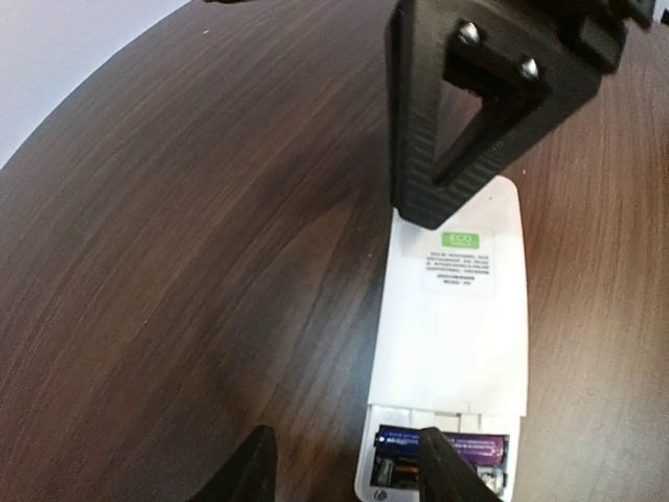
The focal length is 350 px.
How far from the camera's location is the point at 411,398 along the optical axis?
106 millimetres

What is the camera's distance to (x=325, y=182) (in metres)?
0.175

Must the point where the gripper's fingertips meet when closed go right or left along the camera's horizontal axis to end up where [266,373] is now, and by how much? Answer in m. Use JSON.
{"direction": "left", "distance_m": 0.032}

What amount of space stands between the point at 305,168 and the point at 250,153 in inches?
1.56

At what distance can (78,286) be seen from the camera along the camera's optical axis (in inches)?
6.65

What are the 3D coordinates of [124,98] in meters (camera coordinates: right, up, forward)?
(-0.211, 0.157, 0.270)

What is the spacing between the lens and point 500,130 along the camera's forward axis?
99mm

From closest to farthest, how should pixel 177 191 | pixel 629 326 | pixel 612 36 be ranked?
1. pixel 612 36
2. pixel 629 326
3. pixel 177 191

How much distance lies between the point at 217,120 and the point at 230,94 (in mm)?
31

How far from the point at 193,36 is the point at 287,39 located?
0.459 feet

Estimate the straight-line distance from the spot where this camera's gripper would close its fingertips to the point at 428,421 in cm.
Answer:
2.9

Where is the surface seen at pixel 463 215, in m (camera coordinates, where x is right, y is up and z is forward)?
(0.048, 0.018, 0.135)

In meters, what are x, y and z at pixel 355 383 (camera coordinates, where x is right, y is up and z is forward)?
(0.005, -0.046, 0.127)

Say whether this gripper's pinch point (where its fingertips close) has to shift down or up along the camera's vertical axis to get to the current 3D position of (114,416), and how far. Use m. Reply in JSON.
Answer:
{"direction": "down", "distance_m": 0.020}

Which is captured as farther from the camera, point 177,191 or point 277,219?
point 177,191

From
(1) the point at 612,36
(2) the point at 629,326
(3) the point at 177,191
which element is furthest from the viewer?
(3) the point at 177,191

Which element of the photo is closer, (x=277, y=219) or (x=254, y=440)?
(x=254, y=440)

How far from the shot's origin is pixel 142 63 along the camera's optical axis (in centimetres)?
30.7

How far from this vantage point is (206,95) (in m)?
0.237

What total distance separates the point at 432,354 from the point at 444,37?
9.7 cm

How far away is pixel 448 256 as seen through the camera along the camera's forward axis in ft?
0.417

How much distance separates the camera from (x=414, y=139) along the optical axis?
0.325ft

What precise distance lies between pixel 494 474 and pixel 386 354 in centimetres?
5.6

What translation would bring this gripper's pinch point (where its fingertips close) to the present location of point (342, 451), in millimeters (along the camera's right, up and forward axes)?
(-1, -16, 22)

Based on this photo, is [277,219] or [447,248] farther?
[277,219]

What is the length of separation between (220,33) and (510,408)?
395mm

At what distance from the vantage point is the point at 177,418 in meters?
0.128
